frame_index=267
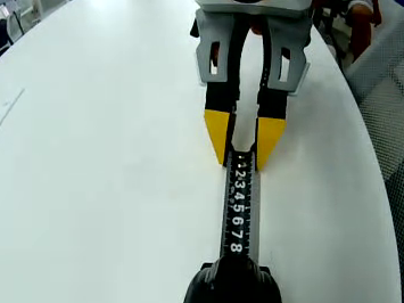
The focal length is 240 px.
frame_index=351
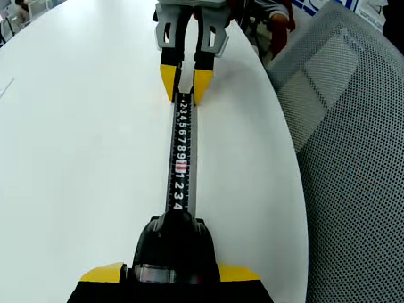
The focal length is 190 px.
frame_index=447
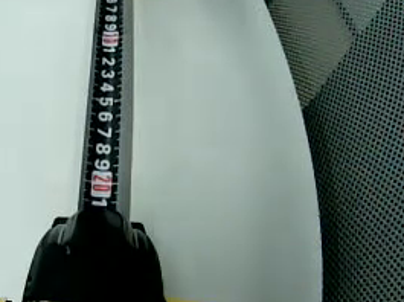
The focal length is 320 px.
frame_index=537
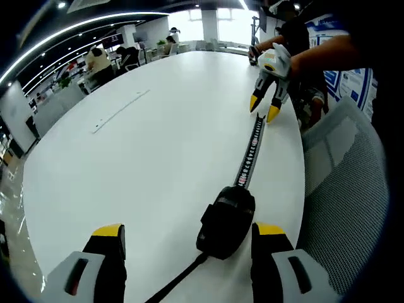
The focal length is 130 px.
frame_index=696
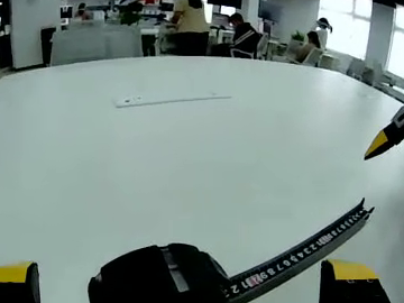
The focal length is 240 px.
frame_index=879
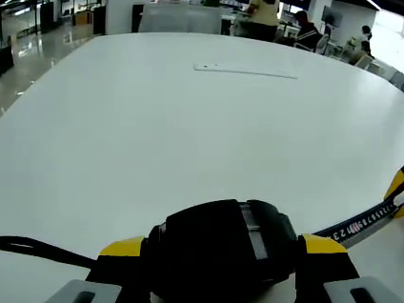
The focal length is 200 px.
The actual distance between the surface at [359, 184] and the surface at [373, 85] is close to 893 millimetres.
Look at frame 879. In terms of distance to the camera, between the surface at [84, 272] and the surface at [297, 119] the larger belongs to the surface at [297, 119].
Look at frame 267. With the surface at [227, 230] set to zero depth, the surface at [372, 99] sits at 84 millimetres.
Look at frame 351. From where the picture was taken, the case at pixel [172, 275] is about 73 millimetres away.
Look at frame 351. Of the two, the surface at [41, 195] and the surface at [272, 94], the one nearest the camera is the surface at [41, 195].
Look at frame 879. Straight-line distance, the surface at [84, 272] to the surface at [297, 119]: 367 millimetres.
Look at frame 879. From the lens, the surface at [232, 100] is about 347 millimetres away.
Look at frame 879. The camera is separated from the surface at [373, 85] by 701 millimetres.
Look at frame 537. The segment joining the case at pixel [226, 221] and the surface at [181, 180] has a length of 131 millimetres.
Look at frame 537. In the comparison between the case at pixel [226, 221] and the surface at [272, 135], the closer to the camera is the case at pixel [226, 221].
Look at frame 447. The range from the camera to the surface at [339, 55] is 250 millimetres.
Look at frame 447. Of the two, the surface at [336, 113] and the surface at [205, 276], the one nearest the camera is the surface at [205, 276].
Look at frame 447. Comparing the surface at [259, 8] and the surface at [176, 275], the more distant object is the surface at [259, 8].
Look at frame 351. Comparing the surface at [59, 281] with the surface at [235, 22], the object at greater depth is the surface at [235, 22].
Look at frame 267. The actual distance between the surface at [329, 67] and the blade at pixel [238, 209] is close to 255 millimetres.
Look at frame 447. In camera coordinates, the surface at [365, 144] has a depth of 221 millimetres.
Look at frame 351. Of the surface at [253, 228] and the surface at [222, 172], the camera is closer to the surface at [253, 228].
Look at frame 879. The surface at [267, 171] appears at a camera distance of 224 millimetres.
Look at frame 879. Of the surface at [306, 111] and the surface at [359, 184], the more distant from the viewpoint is the surface at [306, 111].
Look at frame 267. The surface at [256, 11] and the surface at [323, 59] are 210 millimetres apart.
